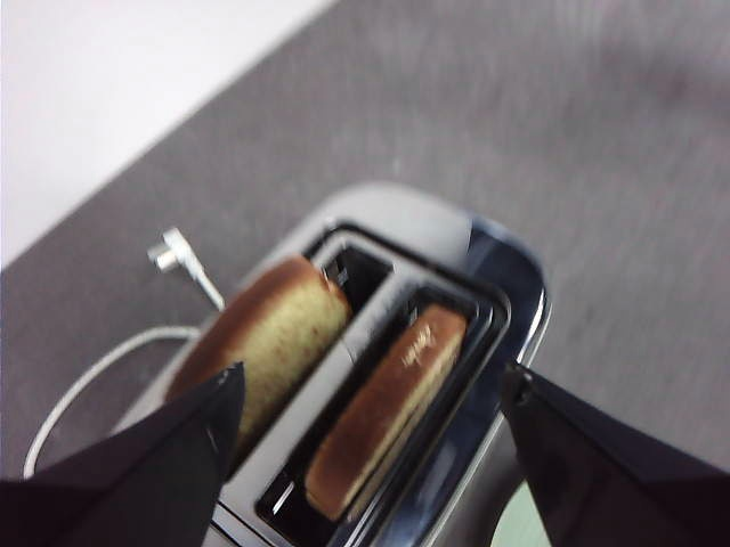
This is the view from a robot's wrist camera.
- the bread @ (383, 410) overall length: 114 millimeters
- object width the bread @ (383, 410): 30 millimeters
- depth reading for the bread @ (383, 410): 228 millimeters
